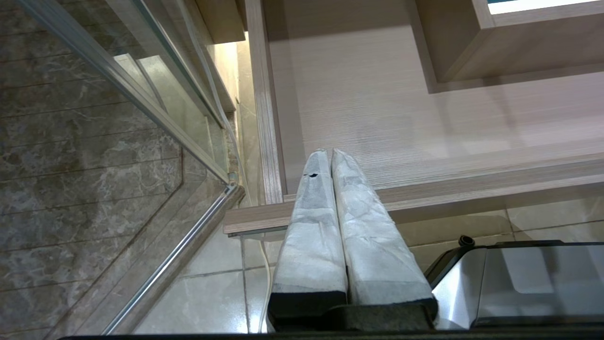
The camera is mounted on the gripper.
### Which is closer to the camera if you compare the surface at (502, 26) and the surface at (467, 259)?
The surface at (502, 26)

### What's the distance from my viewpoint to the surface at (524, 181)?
219 millimeters

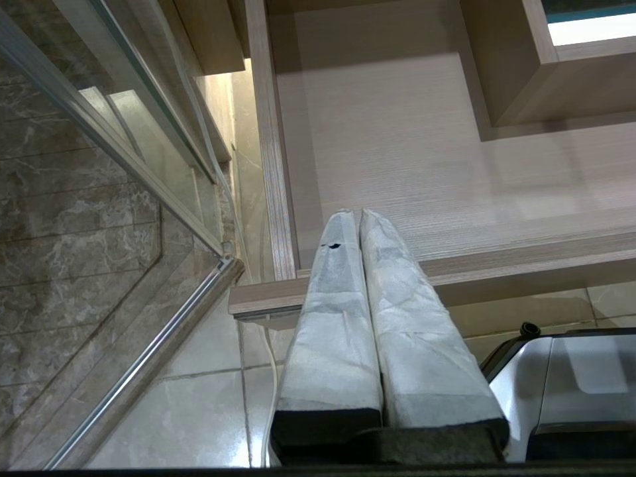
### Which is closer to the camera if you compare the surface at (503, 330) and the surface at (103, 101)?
The surface at (103, 101)

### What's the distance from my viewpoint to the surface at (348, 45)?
541 millimeters

